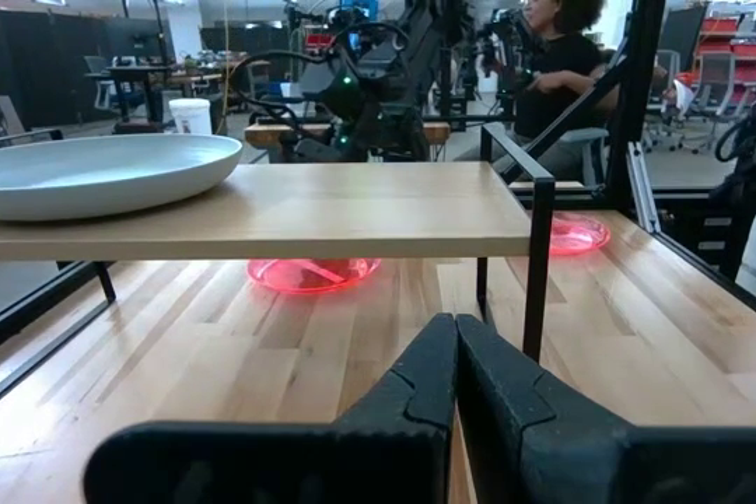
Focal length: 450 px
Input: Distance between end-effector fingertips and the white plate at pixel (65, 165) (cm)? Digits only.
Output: 41.1
